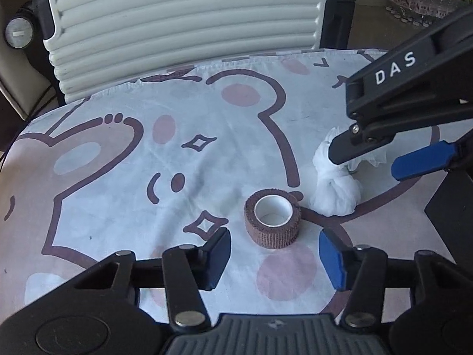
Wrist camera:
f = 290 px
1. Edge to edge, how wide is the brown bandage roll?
1.6 inches.
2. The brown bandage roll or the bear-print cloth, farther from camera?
The bear-print cloth.
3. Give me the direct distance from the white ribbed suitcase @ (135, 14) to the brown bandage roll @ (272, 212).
12.3 inches.
